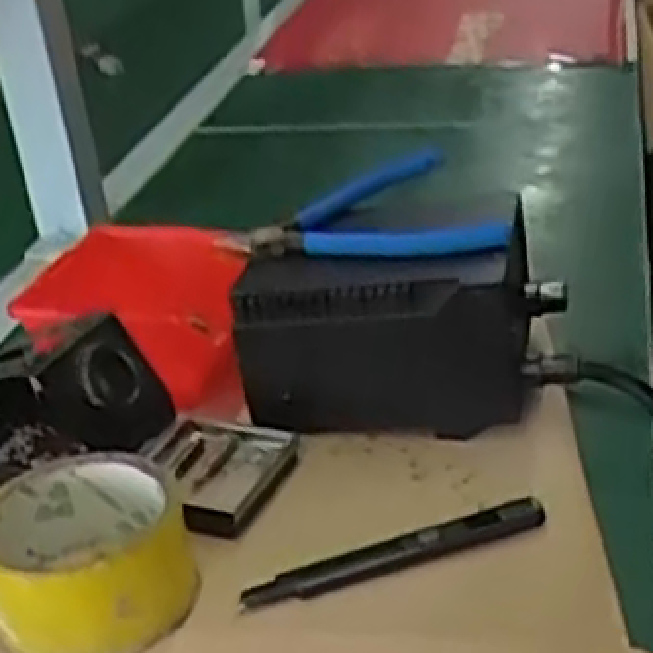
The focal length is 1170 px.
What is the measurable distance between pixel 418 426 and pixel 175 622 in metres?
0.172

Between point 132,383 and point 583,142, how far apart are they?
20.30 inches

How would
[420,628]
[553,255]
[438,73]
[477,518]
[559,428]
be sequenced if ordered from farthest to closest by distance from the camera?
[438,73]
[553,255]
[559,428]
[477,518]
[420,628]

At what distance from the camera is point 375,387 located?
583 mm

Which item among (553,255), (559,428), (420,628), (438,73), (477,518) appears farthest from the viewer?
(438,73)

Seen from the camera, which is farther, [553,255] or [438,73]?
[438,73]

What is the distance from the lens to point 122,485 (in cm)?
52.1

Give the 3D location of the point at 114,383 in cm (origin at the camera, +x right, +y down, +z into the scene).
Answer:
(-10.1, 2.8, 56.3)

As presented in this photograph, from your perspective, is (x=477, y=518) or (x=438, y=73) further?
(x=438, y=73)

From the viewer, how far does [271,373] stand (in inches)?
23.16

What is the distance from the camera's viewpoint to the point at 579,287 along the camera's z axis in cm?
79.5

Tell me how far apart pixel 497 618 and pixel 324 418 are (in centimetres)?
16.5

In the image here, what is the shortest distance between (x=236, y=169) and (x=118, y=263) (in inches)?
14.30

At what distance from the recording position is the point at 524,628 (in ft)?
1.508

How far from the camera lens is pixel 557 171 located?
0.941m

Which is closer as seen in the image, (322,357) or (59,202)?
(322,357)

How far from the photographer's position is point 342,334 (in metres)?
0.571

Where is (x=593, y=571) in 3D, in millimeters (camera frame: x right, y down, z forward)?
(113, 103, 484)

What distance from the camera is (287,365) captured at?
0.584 m

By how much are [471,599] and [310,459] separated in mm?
137

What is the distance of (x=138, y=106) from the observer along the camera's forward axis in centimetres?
130.4

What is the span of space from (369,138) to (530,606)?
0.597 m

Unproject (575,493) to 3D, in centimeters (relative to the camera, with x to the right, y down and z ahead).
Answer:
(11.5, 7.7, 53.0)
